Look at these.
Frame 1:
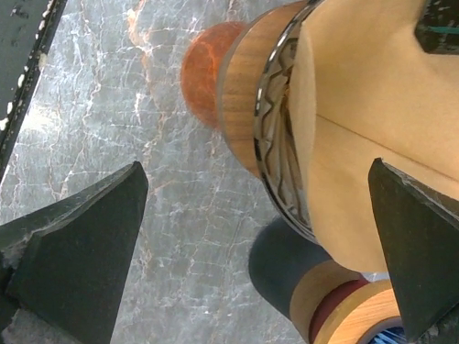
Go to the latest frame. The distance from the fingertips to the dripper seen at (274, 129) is 1.8 centimetres.
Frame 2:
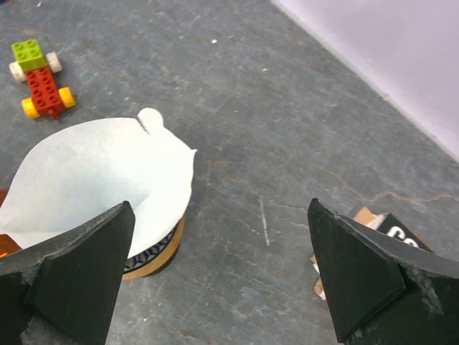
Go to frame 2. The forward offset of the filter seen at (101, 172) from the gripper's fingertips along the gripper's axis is 4.5 centimetres.
